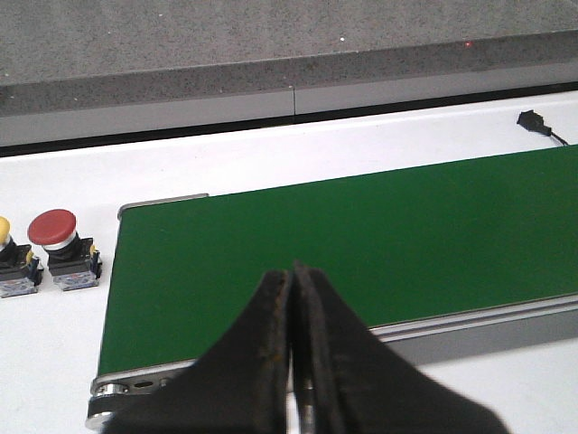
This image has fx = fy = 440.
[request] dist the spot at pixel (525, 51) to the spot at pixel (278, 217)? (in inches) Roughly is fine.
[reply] 16 inches
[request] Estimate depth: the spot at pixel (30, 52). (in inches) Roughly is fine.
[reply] 21 inches
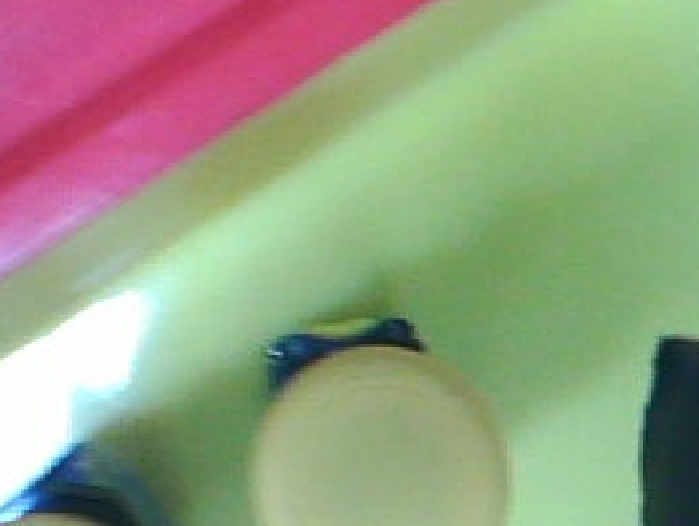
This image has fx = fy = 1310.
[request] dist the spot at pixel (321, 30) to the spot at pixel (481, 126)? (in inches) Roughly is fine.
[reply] 2 inches
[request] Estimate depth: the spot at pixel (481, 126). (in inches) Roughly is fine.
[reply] 11 inches
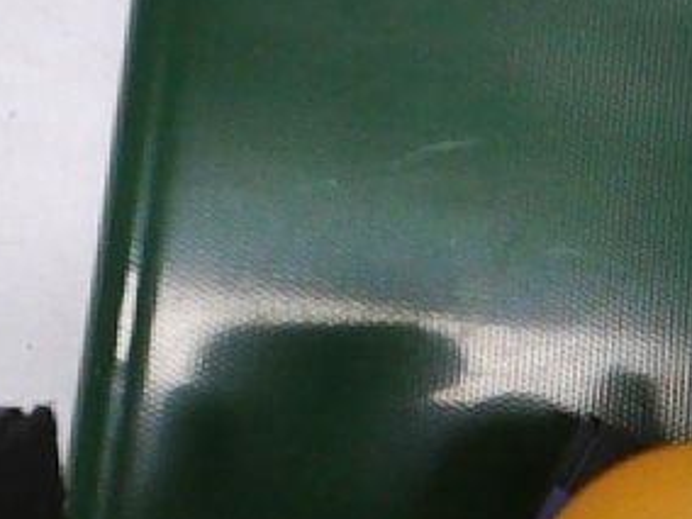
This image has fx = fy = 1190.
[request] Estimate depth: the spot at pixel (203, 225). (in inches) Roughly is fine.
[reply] 7 inches
